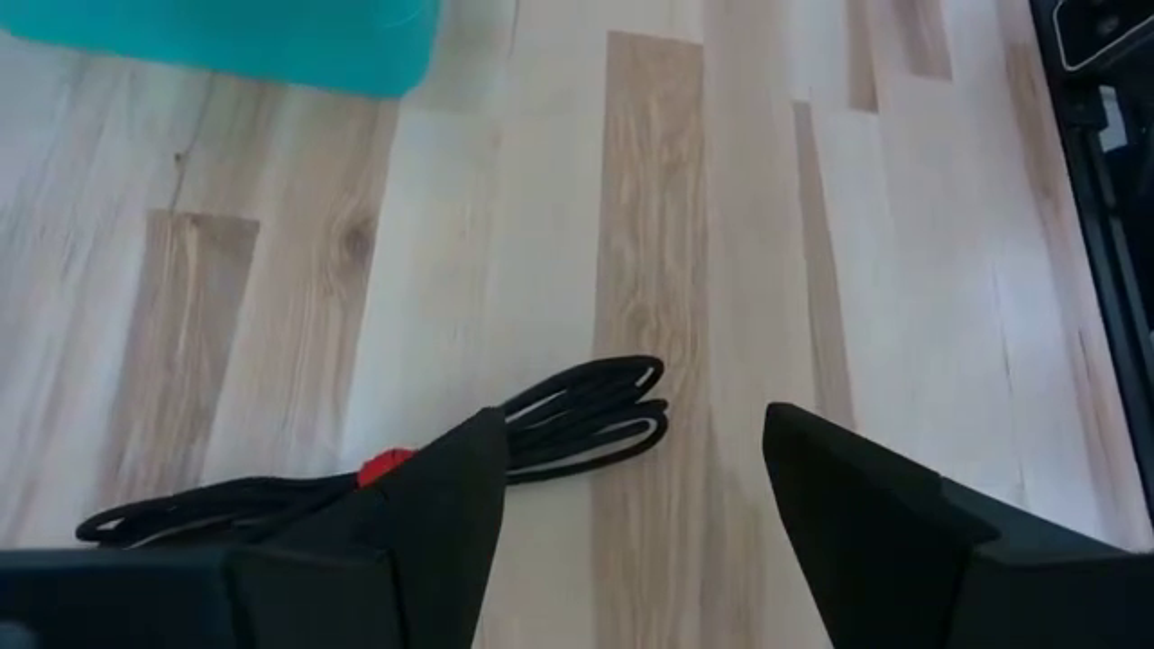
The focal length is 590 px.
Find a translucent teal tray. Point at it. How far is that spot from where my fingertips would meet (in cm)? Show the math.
Where the fingertips would meet: at (637, 432), depth ~ 11.0 cm
Translucent teal tray: at (350, 45), depth ~ 21.5 cm
Ahead = object depth - fingertip depth = 21.5 - 11.0 = 10.5 cm
Right of the fingertips ~ -9.6 cm
Down from the fingertips ~ -12.5 cm
Distance = sqrt(ahead**2 + right**2 + down**2) = sqrt(10.5**2 + (-9.6)**2 + (-12.5)**2) = 18.9 cm
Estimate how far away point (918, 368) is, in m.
0.242
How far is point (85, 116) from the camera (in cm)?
22.3
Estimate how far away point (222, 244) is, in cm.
21.6
